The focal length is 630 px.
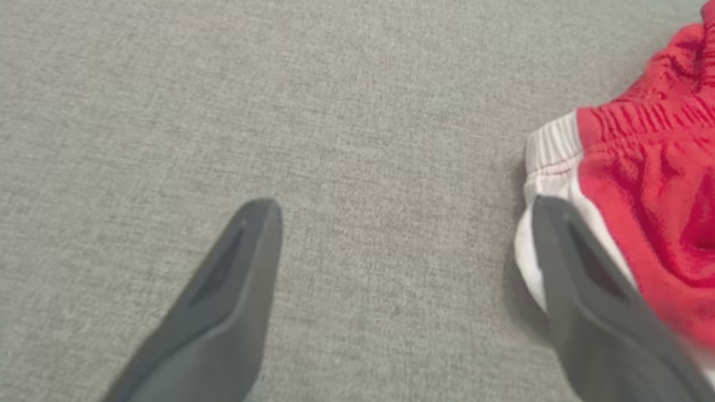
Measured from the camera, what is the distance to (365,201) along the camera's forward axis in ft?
0.613

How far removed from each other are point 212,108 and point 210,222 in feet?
0.146

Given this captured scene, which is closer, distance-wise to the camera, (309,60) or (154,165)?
(154,165)

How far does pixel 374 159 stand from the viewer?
198mm

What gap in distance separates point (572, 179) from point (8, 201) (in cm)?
14.9

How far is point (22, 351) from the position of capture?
0.149 metres

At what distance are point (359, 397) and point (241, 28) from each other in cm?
14.2

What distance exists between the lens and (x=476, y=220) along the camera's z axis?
188 mm

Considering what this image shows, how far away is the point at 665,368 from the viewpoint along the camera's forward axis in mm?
68

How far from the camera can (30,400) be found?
0.469ft

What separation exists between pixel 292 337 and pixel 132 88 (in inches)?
3.86

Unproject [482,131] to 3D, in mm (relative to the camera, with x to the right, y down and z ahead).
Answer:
(43, -24, 215)

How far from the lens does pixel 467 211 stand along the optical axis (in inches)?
7.50

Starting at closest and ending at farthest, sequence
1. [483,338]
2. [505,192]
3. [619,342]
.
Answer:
1. [619,342]
2. [483,338]
3. [505,192]

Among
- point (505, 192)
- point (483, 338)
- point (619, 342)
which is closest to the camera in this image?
point (619, 342)

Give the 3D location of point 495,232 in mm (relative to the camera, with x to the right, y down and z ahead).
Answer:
(41, 9, 187)

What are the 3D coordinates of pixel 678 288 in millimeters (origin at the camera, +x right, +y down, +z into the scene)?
(75, 21, 143)

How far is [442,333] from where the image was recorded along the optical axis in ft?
0.538

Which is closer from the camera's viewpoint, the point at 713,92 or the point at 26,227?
the point at 26,227

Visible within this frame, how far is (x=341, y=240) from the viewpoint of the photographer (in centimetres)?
17.7

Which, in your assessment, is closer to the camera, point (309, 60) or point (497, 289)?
point (497, 289)

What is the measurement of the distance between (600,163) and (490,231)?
0.127 feet

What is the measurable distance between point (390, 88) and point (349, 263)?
0.075 m
